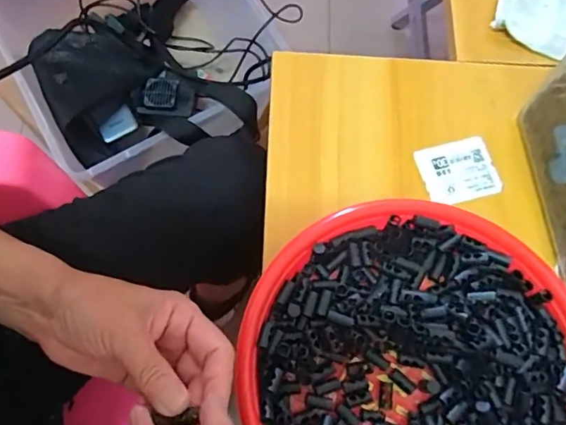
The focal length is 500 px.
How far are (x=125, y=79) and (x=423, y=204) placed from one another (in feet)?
1.456

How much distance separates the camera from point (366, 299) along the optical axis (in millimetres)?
372

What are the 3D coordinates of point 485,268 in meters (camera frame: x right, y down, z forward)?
(0.146, 0.040, 0.387)

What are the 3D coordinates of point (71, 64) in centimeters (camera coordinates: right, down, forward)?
(-28.4, -19.9, 63.2)

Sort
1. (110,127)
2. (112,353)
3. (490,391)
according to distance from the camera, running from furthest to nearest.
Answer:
1. (110,127)
2. (490,391)
3. (112,353)

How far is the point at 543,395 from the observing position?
362 mm

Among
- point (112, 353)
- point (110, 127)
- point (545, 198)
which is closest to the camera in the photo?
point (112, 353)

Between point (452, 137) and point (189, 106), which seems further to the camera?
point (189, 106)

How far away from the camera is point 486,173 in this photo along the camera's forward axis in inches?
16.79

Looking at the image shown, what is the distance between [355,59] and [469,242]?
0.580ft

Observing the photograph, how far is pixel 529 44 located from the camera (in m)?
0.462

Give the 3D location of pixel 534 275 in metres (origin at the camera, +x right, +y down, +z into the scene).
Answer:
(0.177, 0.044, 0.382)

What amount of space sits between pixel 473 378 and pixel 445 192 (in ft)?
0.463

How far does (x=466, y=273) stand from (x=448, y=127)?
0.417 ft

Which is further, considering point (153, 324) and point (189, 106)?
point (189, 106)

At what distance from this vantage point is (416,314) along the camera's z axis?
36.9 centimetres

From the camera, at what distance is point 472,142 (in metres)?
0.430

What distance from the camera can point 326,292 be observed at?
0.367 meters

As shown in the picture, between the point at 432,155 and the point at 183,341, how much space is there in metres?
0.255

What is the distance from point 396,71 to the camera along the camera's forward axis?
440mm

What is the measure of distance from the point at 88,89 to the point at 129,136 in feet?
0.284

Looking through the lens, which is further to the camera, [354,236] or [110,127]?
[110,127]

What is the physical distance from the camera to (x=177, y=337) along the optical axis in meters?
0.293
